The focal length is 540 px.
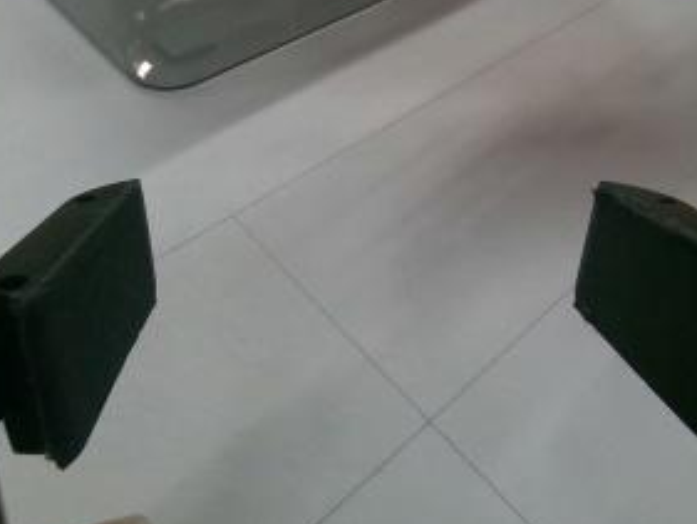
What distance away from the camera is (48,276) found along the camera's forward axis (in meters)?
0.07

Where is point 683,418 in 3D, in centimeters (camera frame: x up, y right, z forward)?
(-2.3, 4.8, 7.9)

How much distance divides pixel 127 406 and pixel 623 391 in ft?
0.45

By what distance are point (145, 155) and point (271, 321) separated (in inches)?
3.37

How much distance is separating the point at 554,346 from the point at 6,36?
260mm

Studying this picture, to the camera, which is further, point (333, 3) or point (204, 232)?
point (333, 3)

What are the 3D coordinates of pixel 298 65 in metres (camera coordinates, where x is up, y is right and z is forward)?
(0.085, -0.022, 0.232)

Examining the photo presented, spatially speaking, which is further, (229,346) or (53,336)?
(229,346)

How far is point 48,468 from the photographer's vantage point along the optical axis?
12.9 cm

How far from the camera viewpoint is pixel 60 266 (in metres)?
0.07

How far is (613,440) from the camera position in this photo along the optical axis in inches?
5.67

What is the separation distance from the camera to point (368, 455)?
0.14 m

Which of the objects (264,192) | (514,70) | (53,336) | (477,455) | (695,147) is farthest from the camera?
(514,70)

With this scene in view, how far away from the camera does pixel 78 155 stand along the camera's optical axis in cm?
19.3

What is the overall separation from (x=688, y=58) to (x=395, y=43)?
0.14m

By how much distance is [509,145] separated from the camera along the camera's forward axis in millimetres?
211

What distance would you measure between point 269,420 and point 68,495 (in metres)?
0.05

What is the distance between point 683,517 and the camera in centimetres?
13.4

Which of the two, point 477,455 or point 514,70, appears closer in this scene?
point 477,455

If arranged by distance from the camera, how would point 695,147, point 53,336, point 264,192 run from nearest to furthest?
point 53,336 → point 264,192 → point 695,147

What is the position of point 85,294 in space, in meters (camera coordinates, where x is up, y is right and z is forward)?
(-0.005, -0.038, 0.075)

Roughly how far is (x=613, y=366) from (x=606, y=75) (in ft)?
0.48

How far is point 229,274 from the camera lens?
167 millimetres
